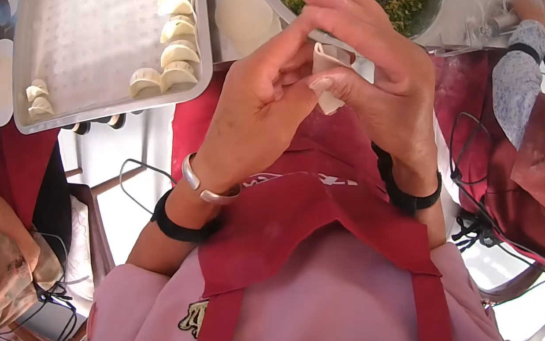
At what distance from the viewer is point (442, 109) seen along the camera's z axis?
48.6 centimetres

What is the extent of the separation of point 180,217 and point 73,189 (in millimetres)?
583

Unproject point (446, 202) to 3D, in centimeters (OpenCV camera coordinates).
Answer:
(41.5, 9.4, 55.3)

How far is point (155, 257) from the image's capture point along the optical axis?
0.817 ft

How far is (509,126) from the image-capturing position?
0.266m

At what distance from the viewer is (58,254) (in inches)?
19.56

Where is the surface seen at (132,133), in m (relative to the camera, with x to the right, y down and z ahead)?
(-0.578, -0.136, 1.000)

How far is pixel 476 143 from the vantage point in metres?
0.416

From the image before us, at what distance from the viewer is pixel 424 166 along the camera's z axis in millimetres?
202

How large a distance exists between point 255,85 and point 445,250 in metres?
0.282

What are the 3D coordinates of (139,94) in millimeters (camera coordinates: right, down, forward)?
(-195, -106, 350)

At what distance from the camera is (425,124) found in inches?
6.87

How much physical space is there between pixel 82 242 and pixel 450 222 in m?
0.937

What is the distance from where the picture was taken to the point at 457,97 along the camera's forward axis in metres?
0.455

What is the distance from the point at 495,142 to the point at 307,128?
1.234ft

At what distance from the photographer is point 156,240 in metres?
0.247
